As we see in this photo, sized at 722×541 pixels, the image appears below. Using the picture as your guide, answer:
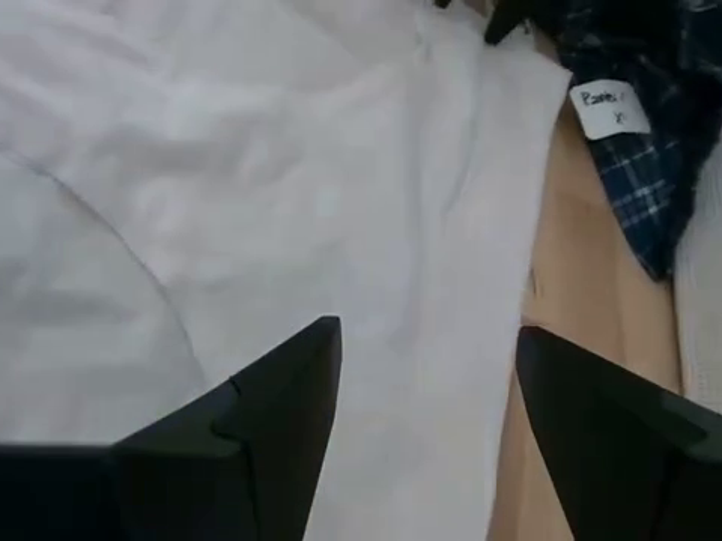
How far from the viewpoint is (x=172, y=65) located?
0.609ft

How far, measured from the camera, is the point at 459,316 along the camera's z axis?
209 mm

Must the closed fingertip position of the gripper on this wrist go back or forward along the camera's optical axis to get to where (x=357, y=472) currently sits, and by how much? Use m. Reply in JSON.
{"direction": "forward", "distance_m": 0.058}

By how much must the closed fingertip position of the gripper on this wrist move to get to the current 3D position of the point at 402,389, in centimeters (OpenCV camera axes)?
(0.0, 2.6, 7.6)

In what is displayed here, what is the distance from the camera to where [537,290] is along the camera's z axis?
237 mm

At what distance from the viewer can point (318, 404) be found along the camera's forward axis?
88mm

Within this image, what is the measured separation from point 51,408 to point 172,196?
74mm

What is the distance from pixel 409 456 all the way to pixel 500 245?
0.363 feet

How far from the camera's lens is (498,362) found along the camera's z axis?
21.1 centimetres

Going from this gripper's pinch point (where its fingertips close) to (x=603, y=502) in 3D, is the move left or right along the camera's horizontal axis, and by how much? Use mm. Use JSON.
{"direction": "right", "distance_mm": 22}

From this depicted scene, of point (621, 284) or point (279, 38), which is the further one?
point (621, 284)

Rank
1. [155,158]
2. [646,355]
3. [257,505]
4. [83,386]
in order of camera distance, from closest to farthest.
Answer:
[257,505], [83,386], [155,158], [646,355]

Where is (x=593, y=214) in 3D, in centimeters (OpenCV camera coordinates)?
(13.5, -3.3, 27.6)

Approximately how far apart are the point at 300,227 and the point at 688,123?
240mm

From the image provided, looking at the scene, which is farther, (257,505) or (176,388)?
(176,388)

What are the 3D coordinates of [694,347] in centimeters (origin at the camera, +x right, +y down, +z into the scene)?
(18.3, 4.3, 25.7)

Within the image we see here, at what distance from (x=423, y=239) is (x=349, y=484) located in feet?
0.341

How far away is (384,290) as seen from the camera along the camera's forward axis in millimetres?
196

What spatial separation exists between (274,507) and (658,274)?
0.925ft

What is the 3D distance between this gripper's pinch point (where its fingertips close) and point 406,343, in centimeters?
8.5

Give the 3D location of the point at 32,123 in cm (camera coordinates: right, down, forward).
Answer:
(-10.2, -4.6, 15.6)

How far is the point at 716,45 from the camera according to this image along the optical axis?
10.37 inches

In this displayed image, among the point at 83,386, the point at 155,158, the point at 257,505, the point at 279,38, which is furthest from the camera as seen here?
the point at 279,38

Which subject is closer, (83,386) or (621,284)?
(83,386)

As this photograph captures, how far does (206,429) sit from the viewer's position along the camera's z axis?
0.061 m

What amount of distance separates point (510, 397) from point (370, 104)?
0.146m

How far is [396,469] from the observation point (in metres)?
0.173
